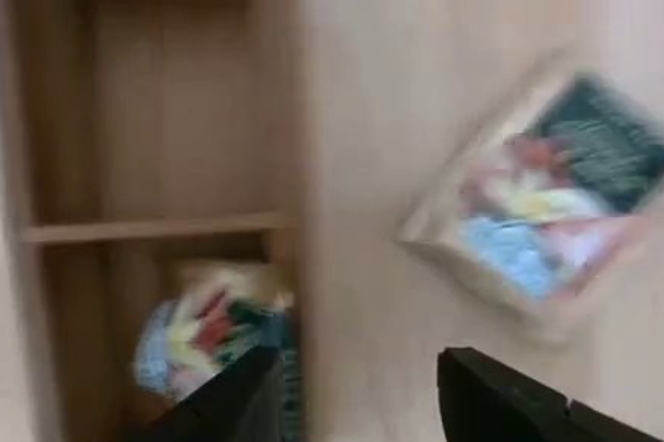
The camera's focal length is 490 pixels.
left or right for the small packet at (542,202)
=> Right.
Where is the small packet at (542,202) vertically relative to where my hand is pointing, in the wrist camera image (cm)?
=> Up: 2.2 cm.
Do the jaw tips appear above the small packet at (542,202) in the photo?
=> No.
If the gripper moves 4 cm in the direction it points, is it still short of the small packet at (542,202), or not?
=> Yes.
